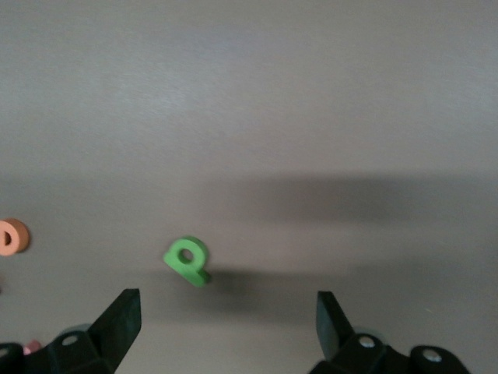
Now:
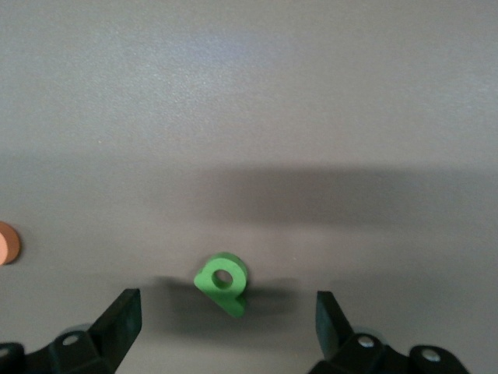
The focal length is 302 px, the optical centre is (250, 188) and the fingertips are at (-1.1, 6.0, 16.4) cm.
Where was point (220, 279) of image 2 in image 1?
[184, 256]
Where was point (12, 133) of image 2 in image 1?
[20, 149]
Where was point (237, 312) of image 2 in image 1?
[198, 282]
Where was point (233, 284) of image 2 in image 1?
[194, 260]
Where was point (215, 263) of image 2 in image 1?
[179, 244]
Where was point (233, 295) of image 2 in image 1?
[194, 269]
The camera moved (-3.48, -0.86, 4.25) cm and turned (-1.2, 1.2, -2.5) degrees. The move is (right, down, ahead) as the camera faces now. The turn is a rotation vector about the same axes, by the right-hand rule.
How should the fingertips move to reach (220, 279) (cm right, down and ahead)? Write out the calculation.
Same point in image 1: (184, 256)
Lens distortion: small
With the camera's turn undone = (184, 256) rotated by (1.2, -1.2, 2.5) degrees = (175, 247)
Disparity in x = 175 − 220 = -45 px
Pixels from centre = 175 − 250 = -75 px
Depth = (focal length × move right − pixels from centre × move ahead) / disparity = (302 × (-3.48) − (-75) × 4.25) / (-45) = (-1050.96 − (-318.75)) / (-45) = -732.21 / (-45) = 16.3 cm
Right of the camera = (x − centre x) × depth / focal length = (220 − 250) × 16.3 / 302 = -1.6 cm
Down from the camera = (y − centre y) × depth / focal length = (279 − 188) × 16.3 / 302 = 4.9 cm
Offset = (right, down, depth) − fingertips = (-1.6, 4.9, 16.3) − (-1.1, 6.0, 16.4) = (-0.5, -1.1, -0.1) cm
Between the fingers? maybe
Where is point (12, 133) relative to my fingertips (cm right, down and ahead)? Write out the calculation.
Same point in image 1: (20, 149)
Lens distortion: small
With the camera's turn undone = (20, 149) rotated by (1.2, -1.2, 2.5) degrees = (11, 132)
Disparity in x = 11 − 12 = -1 px, too small to triangulate
Estimated depth ≈ 15.8 cm
Right of the camera ≈ -12.7 cm
Down from the camera ≈ -2.9 cm
Offset = (right, down, depth) − fingertips = (-12.7, -2.9, 15.8) − (-1.1, 6.0, 16.4) = (-11.6, -8.9, -0.6) cm
Between the fingers? no
